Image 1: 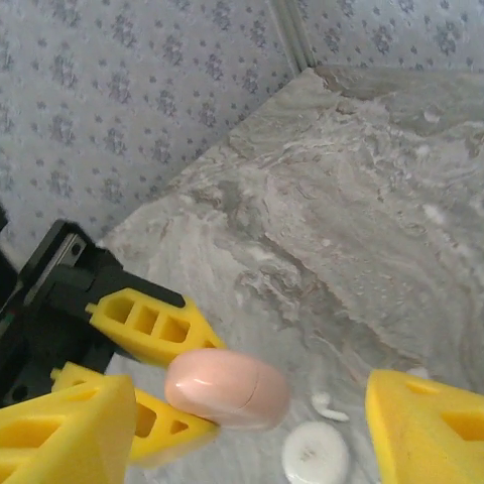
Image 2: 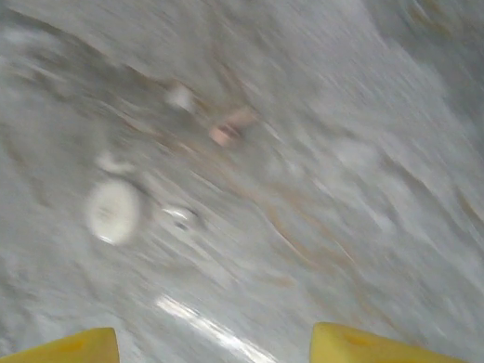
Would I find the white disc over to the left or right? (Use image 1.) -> right
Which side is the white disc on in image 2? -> left
